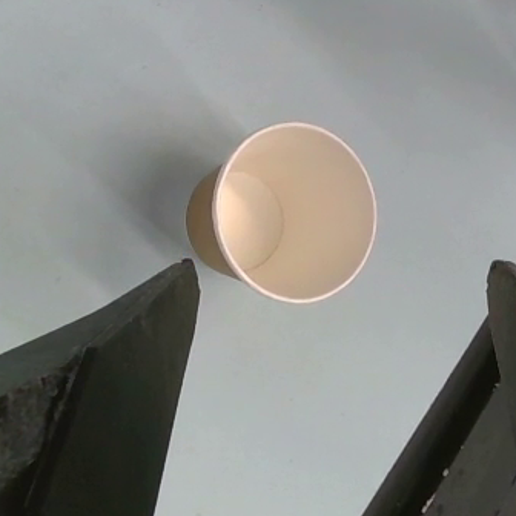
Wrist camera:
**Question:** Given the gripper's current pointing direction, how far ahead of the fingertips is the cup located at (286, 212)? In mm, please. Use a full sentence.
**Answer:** Looking down the gripper's axis, the fingertips are behind the cup located at (286, 212) by 159 mm.

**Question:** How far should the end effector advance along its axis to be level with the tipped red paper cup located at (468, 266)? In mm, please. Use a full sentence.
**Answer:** I can't see the tipped red paper cup here.

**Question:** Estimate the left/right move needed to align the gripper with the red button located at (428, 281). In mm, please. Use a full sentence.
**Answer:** I can't spot any red button.

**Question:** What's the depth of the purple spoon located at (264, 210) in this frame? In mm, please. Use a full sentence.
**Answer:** The camera can't see the purple spoon from here.

